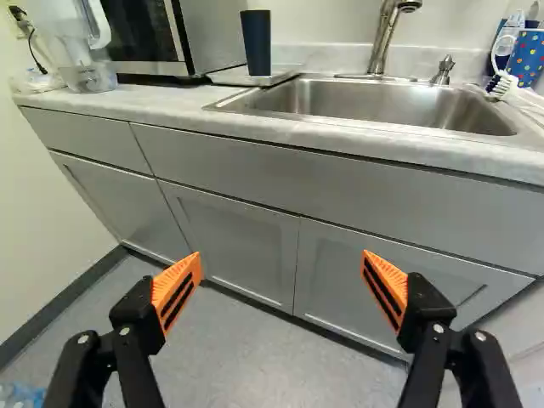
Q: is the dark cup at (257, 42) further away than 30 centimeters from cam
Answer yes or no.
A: yes
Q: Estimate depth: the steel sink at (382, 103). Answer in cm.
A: 61.5
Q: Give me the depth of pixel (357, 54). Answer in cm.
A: 67.0
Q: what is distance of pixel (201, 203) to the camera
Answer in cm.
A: 54.4
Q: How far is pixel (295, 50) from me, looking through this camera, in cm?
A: 72.8
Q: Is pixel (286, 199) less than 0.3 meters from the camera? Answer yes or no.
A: no
